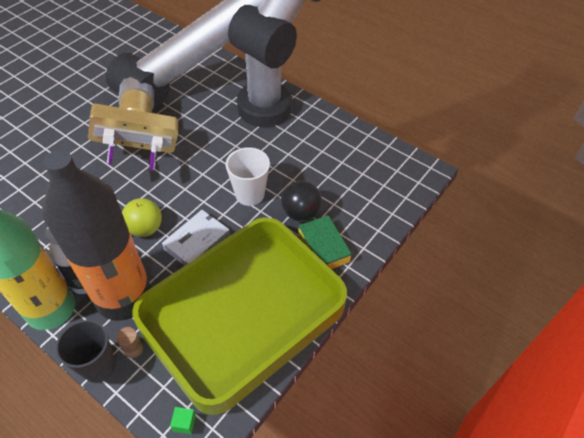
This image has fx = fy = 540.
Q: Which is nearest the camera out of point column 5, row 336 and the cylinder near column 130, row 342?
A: The cylinder near column 130, row 342, I think.
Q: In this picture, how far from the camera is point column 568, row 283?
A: Approximately 194.5 cm.
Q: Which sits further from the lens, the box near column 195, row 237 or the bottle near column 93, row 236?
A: The box is the farther one.
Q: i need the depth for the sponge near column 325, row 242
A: It's roughly 88.0 cm from the lens.
